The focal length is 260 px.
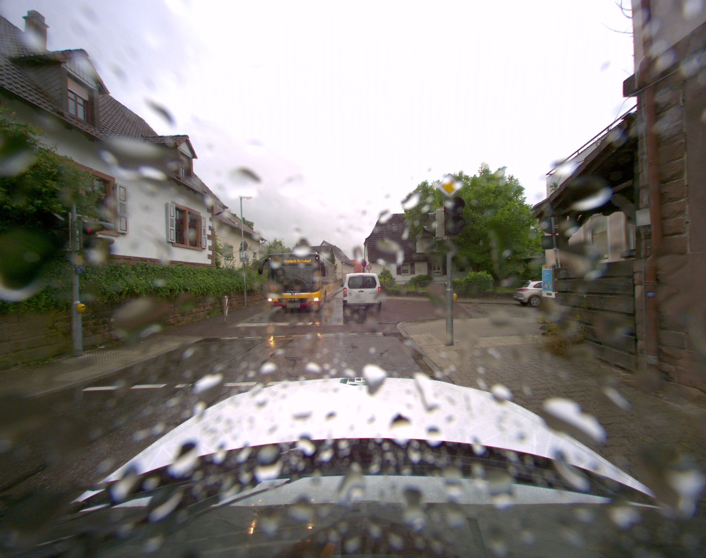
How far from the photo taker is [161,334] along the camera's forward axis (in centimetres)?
818

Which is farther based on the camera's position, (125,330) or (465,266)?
(465,266)

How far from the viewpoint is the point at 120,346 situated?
6.97 m

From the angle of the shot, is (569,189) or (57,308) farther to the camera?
(57,308)

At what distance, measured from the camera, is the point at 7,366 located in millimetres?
4878

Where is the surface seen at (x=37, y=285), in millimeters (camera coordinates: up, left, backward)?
(-166, 6466, -5327)

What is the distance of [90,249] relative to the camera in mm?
5855

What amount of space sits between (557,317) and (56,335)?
34.4 ft

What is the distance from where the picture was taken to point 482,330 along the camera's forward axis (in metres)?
7.35

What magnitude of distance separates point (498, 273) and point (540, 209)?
90.0ft

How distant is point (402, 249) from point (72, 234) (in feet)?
90.9

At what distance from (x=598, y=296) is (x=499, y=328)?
3608mm

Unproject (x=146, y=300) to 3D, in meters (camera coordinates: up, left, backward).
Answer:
(-0.72, 6.59, -8.23)

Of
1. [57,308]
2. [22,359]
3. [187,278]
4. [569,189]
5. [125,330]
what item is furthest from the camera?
[187,278]

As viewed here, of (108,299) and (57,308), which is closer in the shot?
(57,308)

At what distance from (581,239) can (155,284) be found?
12.7 metres

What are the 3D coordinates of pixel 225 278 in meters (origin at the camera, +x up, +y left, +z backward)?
(-0.05, 6.66, -13.30)

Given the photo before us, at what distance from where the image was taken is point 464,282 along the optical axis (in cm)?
1914

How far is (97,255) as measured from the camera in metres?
7.02

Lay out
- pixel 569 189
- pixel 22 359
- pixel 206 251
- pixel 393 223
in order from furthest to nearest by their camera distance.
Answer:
pixel 393 223
pixel 206 251
pixel 22 359
pixel 569 189

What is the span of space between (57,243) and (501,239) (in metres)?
27.0

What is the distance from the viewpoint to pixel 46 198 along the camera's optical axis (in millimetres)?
4909

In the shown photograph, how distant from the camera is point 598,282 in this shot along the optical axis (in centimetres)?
404
